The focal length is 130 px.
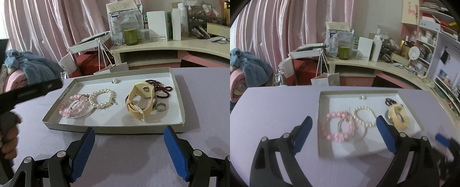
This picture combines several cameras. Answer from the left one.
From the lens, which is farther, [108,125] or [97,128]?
[108,125]

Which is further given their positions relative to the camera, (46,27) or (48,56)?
(48,56)

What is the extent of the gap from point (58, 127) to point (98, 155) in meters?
0.119

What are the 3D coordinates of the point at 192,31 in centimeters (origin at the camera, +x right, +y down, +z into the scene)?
(52.0, -43.7, 66.7)

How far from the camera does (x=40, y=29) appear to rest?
100.8 centimetres

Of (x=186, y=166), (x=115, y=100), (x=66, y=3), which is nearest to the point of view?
(x=186, y=166)

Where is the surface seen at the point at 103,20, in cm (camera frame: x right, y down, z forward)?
(-11.4, -60.4, 92.1)

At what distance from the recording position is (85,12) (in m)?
0.883

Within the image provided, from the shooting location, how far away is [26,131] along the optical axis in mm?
291

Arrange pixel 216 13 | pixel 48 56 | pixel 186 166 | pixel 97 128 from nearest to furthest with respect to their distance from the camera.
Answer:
pixel 186 166 → pixel 97 128 → pixel 216 13 → pixel 48 56

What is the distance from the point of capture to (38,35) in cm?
108.0

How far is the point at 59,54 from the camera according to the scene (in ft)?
3.724

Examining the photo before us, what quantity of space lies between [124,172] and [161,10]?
1.087 meters

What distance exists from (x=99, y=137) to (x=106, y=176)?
0.077m

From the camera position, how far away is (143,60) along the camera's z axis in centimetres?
70.1

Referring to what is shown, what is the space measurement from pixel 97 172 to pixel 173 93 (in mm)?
221

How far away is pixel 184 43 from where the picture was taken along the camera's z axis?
0.586 m

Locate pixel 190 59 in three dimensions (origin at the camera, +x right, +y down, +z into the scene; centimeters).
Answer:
(40.0, -18.8, 56.8)

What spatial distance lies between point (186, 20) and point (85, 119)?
88.9 cm

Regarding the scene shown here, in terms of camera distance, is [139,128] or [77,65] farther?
[77,65]

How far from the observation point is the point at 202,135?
16.0 centimetres

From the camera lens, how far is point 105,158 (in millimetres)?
181

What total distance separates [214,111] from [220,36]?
2.412ft
